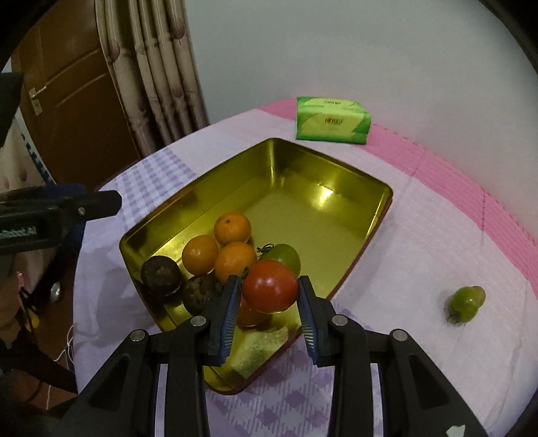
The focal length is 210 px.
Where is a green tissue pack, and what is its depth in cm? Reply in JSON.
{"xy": [337, 120], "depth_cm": 30.3}
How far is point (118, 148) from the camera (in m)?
0.841
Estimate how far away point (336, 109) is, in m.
0.298
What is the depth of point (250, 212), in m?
0.239
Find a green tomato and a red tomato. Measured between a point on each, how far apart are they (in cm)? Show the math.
Green tomato: at (284, 254), depth ≈ 16.5 cm
Red tomato: at (269, 285), depth ≈ 10.2 cm
Difference across the image ≈ 1.5 cm
Depth difference = 16.5 - 10.2 = 6.3 cm
Distance = √(difference across the image² + depth difference²) = √(1.5² + 6.3²) = 6.5 cm
